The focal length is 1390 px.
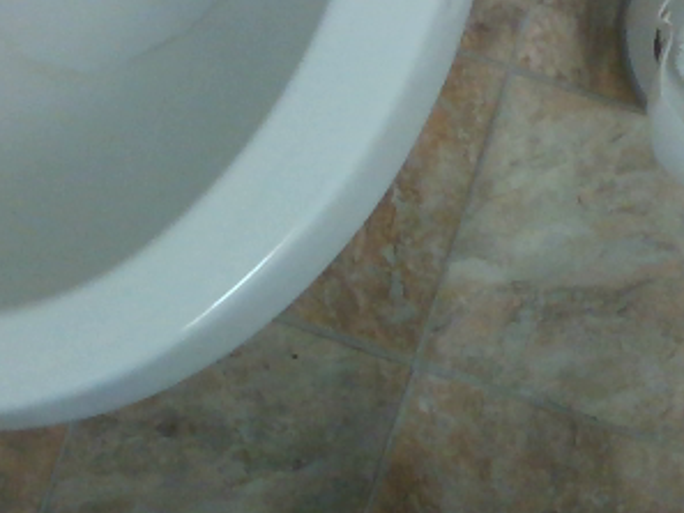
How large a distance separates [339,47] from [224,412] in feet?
1.42

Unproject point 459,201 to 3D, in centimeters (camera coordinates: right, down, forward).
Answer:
(7.5, -3.5, 89.2)

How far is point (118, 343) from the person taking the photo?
20.18 inches

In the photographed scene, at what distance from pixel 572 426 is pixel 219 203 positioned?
1.444 feet

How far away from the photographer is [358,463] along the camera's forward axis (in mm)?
894

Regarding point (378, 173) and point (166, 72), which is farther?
point (166, 72)

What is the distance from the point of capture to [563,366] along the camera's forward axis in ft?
2.92

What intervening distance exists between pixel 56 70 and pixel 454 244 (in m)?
0.30

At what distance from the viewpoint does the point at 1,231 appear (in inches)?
23.82

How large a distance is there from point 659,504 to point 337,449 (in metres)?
0.21

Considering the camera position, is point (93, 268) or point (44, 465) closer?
point (93, 268)

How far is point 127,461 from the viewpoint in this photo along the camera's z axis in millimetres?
899

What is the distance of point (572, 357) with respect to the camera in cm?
89.0

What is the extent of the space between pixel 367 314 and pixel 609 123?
196 mm

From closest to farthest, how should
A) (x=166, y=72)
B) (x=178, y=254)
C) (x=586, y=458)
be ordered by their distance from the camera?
(x=178, y=254), (x=166, y=72), (x=586, y=458)

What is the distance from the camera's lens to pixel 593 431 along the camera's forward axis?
0.89 meters

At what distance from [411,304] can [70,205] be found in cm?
33.0

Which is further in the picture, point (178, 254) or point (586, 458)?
point (586, 458)

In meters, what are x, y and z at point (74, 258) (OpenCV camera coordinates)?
(-0.108, 0.001, 0.564)

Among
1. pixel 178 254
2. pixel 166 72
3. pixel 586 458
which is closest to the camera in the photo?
pixel 178 254

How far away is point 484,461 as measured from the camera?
892mm

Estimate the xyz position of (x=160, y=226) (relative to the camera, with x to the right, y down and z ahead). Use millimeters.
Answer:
(-69, -11, 530)

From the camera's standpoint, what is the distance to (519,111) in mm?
890
